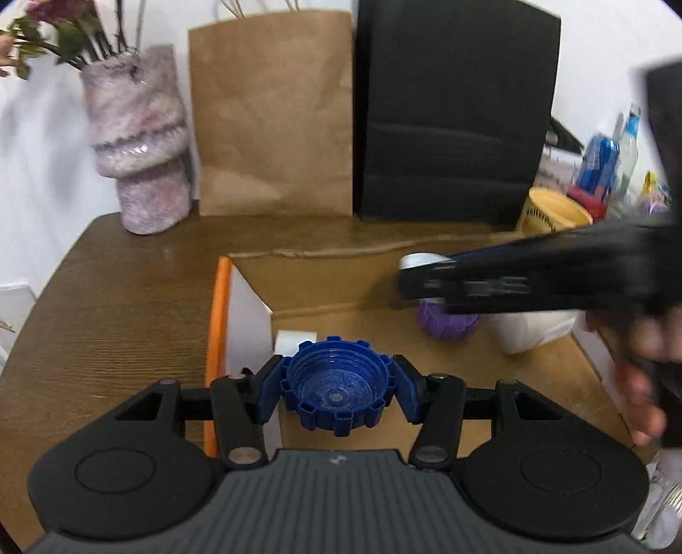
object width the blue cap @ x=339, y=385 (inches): 1.8
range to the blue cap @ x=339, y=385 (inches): 5.5
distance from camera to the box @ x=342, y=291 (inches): 10.4
